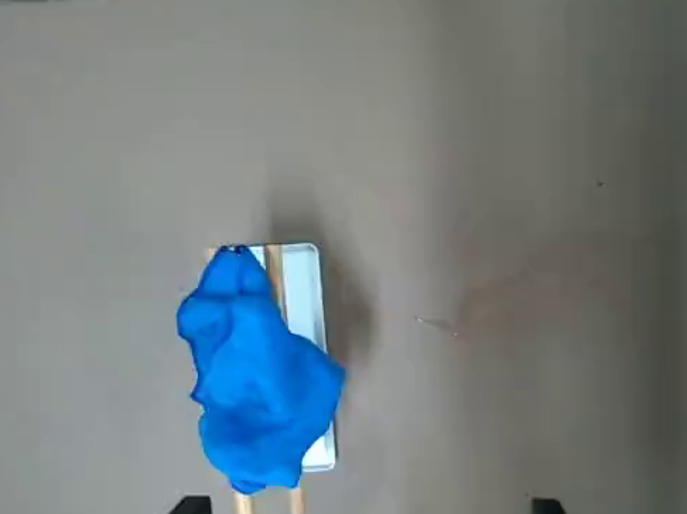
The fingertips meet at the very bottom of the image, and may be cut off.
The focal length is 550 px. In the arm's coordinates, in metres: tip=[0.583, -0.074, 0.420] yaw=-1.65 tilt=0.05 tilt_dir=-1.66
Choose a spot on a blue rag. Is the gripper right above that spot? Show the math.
Blue rag: at (263, 376)
Where the gripper would land: (383, 327)
Error right in the image: about -0.089 m
Error up in the image: about -0.017 m
Image right, in the arm's axes = (cos(yaw), sin(yaw)) = (cos(-1.65), sin(-1.65)) = (-0.079, -0.997)
Image up, in the arm's axes = (-sin(yaw), cos(yaw)) = (0.997, -0.079)
Move = error right * image right + error up * image up = -0.089 * (-0.079, -0.997) + (-0.017) * (0.997, -0.079) = (-0.010, 0.090) m
New position = tip + move = (0.583, -0.074) + (-0.010, 0.090) = (0.573, 0.016) m
Length of the move = sqrt((-0.010)^2 + 0.090^2) = 0.091 m
Lined up (within 0.02 m)? 0.091 >= 0.02, so no
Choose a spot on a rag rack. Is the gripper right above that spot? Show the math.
Rag rack: at (311, 309)
Where the gripper would land: (383, 327)
Error right in the image: about -0.072 m
Error up in the image: about 0.019 m
Image right, in the arm's axes = (cos(yaw), sin(yaw)) = (cos(-1.65), sin(-1.65)) = (-0.079, -0.997)
Image up, in the arm's axes = (-sin(yaw), cos(yaw)) = (0.997, -0.079)
Move = error right * image right + error up * image up = -0.072 * (-0.079, -0.997) + 0.019 * (0.997, -0.079) = (0.025, 0.070) m
New position = tip + move = (0.583, -0.074) + (0.025, 0.070) = (0.608, -0.004) m
Length of the move = sqrt(0.025^2 + 0.070^2) = 0.074 m
Lined up (within 0.02 m)? 0.074 >= 0.02, so no
